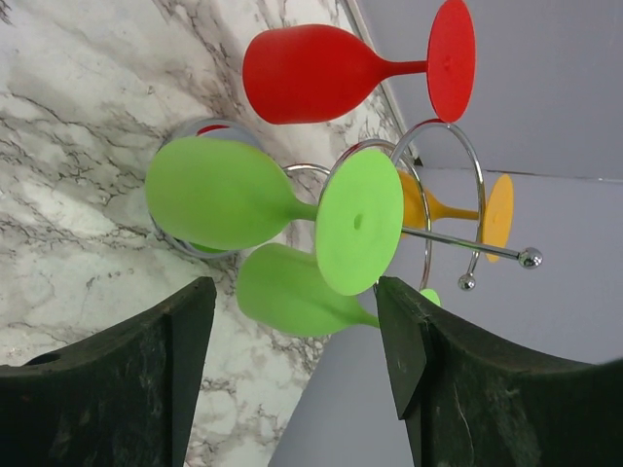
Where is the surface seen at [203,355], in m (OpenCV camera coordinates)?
(-0.037, 0.041, 0.129)

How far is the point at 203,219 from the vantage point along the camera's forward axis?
243mm

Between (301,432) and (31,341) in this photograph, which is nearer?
(31,341)

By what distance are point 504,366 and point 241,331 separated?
45.0cm

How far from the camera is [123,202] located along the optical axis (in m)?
0.339

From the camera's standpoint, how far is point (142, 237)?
35.9 cm

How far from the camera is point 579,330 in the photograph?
52.4 centimetres

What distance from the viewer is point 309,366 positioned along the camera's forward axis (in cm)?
61.3

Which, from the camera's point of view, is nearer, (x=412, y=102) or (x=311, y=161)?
(x=311, y=161)

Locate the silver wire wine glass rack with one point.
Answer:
(428, 185)

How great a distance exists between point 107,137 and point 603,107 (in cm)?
59.7

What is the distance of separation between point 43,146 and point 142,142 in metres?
0.078

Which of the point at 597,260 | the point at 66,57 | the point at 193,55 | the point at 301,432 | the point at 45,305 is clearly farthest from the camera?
the point at 301,432

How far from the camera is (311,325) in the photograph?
0.323m

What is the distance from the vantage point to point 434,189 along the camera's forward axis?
76.8 cm

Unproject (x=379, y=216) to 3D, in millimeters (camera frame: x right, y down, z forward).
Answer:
(36, -10, 211)

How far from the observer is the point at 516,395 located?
0.052 meters

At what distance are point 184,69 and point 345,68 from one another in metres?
0.168
